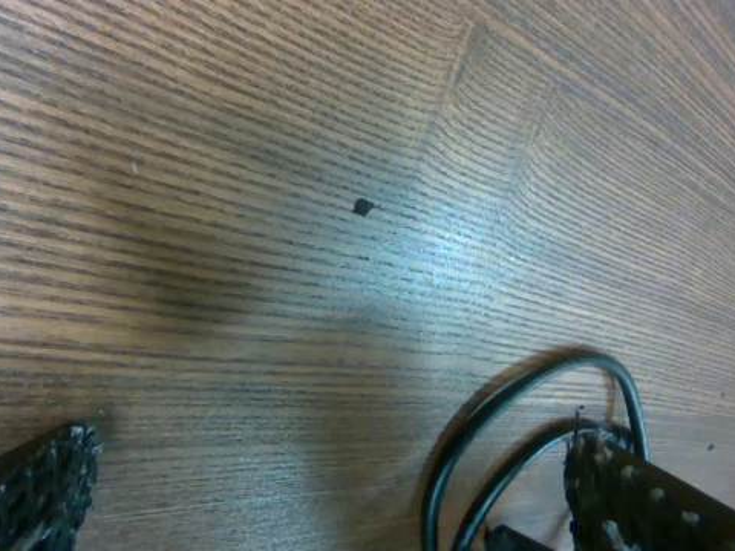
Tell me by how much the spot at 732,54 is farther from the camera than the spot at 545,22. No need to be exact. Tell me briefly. The gap is 60 mm.
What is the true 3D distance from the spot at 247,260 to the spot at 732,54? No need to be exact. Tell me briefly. ~206 mm
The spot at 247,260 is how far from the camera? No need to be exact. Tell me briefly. Roughly 109 mm from the viewpoint.
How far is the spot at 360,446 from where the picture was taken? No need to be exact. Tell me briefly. The spot at 360,446 sits about 147 mm away.
